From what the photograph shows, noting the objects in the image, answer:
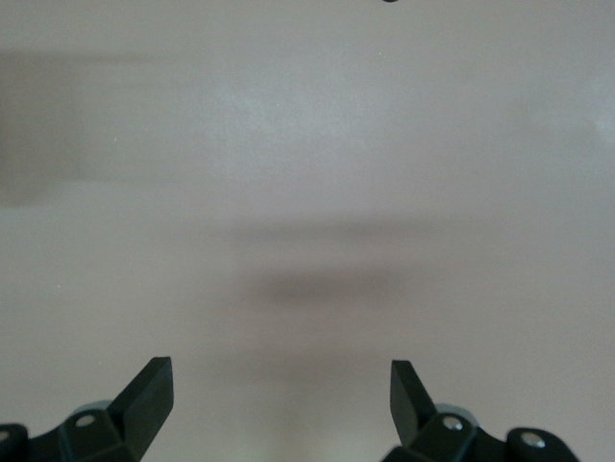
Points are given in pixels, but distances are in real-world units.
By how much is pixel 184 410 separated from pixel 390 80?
604 millimetres

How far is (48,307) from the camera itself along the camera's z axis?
0.575 m

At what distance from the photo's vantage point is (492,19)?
508 millimetres

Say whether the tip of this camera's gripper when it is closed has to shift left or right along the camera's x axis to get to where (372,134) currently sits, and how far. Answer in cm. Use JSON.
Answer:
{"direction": "right", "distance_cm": 10.0}

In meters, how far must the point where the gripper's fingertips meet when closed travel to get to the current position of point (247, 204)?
0.407

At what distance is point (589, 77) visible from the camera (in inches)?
20.51

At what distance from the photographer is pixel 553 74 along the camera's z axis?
52.0 centimetres

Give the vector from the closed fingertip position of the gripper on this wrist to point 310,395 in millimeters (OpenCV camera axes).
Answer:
(12, 204, 439)

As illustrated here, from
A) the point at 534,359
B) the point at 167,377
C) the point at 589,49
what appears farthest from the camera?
the point at 534,359

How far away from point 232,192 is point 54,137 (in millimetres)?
267

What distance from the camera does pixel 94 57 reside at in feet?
1.683

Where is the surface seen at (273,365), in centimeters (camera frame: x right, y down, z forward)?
(-5.8, 21.2, 59.3)

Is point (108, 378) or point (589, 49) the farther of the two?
point (108, 378)

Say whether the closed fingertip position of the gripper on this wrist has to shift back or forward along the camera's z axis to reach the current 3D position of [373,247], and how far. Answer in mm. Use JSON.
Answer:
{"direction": "forward", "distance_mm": 398}

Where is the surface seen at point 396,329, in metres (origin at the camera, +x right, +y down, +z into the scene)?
(0.136, 0.153, 0.584)

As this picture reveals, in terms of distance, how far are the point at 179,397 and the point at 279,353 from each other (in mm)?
182

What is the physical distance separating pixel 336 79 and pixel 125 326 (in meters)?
0.493

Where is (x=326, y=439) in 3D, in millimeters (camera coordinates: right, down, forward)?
(27, 345, 616)

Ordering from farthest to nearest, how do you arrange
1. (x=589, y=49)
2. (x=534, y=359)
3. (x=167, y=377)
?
1. (x=534, y=359)
2. (x=589, y=49)
3. (x=167, y=377)

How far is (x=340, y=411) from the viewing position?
60.7 centimetres

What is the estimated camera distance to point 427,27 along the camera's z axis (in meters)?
0.509

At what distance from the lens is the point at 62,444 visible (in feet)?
0.331

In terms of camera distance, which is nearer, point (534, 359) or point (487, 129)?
point (487, 129)

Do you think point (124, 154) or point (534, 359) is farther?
point (534, 359)

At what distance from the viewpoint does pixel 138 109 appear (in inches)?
20.69

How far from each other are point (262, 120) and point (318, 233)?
181mm

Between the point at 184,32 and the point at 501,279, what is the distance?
1.928ft
